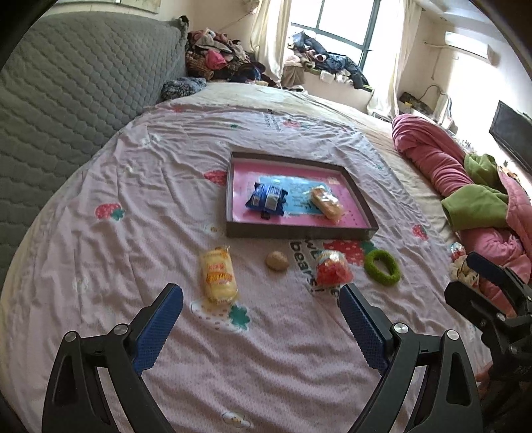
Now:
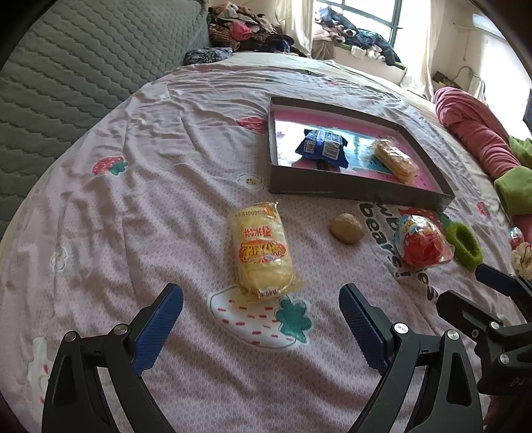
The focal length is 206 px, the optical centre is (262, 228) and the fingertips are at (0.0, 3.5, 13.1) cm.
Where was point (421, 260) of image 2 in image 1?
[327, 282]
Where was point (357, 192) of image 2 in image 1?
[291, 233]
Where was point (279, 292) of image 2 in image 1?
[228, 301]
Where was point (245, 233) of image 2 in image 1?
[209, 267]
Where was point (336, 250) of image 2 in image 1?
[268, 276]
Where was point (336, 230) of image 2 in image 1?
[269, 263]
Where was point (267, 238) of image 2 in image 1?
[222, 270]
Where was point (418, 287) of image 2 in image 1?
[328, 299]
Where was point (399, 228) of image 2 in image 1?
[317, 259]
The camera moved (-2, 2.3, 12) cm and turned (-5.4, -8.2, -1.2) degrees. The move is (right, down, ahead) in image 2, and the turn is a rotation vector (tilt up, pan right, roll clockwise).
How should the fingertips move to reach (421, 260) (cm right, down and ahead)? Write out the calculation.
Match in image 1: (327, 282)
Lens distortion: too large to triangulate
Depth ~ 15.2 cm
Right of the camera ~ 15.2 cm
Down from the camera ~ 3.1 cm
Offset = (right, down, depth) - fingertips = (15.2, 3.1, 15.2) - (0.0, 3.5, 13.1) = (15.2, -0.4, 2.1) cm
Would closing now pinch that exact spot? no
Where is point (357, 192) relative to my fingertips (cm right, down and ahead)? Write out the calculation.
Match in image 1: (291, 233)
Lens distortion: too large to triangulate
Depth ~ 23.1 cm
Right of the camera ~ 11.7 cm
Down from the camera ~ -4.4 cm
Offset = (right, down, depth) - fingertips = (11.7, -4.4, 23.1) - (0.0, 3.5, 13.1) = (11.7, -7.9, 10.0) cm
Would closing now pinch that exact spot? no
